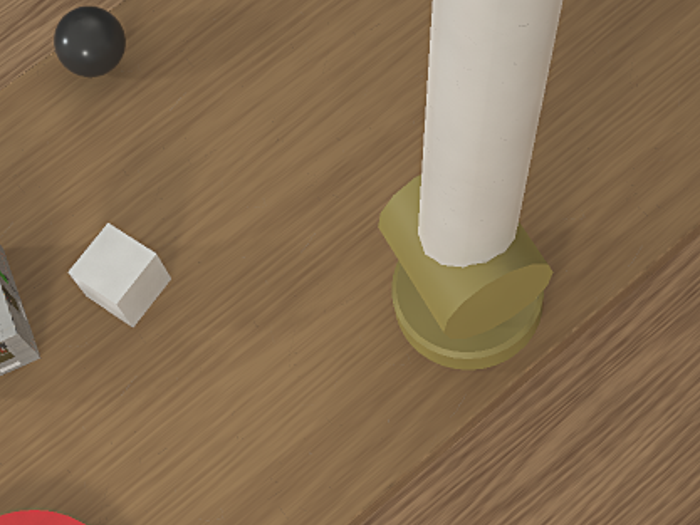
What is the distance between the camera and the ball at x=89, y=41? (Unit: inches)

46.9 in

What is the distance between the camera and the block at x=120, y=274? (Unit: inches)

43.2 in

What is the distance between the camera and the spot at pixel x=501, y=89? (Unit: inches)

29.9 in

